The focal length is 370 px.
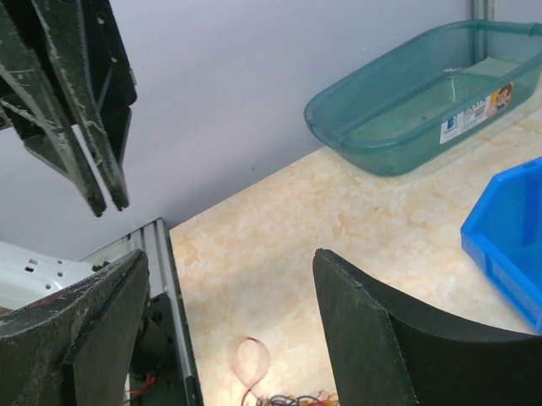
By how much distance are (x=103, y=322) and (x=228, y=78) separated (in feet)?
1.951

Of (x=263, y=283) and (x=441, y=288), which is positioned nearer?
(x=441, y=288)

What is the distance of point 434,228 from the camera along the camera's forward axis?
18.99 inches

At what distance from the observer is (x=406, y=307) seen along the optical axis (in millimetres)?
88

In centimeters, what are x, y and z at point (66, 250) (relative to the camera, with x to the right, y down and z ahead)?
(-40.6, 9.5, 69.4)

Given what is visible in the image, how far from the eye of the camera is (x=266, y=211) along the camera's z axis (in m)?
0.628

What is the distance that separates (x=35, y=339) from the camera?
0.204ft

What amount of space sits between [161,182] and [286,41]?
0.341m

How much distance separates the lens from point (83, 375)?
0.082 metres

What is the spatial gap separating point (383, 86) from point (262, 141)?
0.836 ft

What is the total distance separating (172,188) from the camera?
2.305 feet

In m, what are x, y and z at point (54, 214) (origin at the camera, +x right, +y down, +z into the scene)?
(-0.401, 0.021, 0.646)

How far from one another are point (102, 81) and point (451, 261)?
419mm

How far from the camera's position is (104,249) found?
715 millimetres

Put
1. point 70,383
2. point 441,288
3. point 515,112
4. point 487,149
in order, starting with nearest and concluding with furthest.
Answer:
point 70,383, point 441,288, point 487,149, point 515,112

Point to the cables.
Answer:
[282, 396]

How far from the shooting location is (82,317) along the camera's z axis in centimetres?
8.2

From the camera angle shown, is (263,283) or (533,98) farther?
(533,98)
